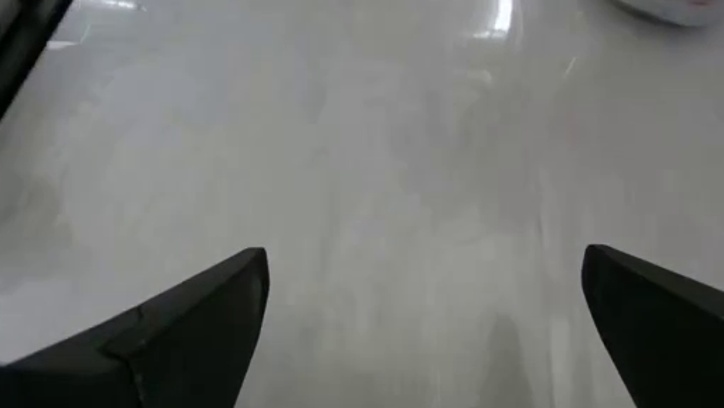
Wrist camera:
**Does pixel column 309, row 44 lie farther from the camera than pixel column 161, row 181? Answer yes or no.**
yes

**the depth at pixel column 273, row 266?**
148 millimeters

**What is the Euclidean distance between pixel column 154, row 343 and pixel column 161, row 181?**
107 millimeters

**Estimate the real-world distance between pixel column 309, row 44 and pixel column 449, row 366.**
133 millimeters

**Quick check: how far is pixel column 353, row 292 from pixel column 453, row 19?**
125 millimeters

